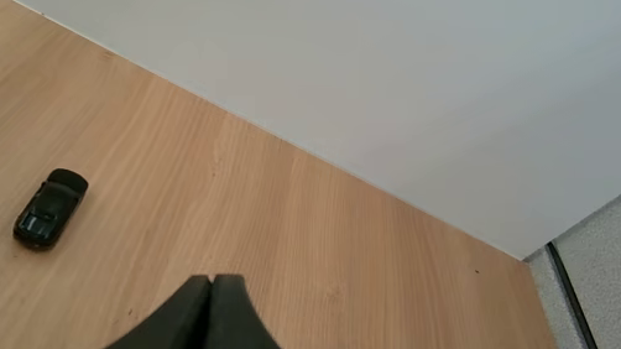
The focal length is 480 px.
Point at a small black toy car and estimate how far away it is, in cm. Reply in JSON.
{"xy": [40, 225], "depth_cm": 30.3}
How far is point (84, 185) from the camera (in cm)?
34.4
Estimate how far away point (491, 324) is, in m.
0.481
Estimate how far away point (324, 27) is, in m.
0.437
